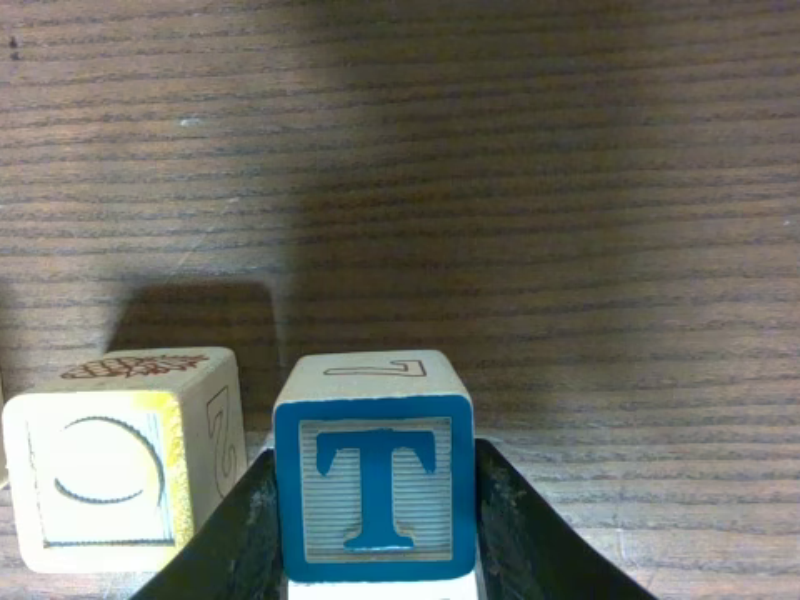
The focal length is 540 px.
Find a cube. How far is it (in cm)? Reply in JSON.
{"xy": [372, 409], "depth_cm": 7.8}
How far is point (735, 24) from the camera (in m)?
0.099
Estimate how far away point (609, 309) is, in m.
0.106
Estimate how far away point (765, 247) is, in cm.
10.3
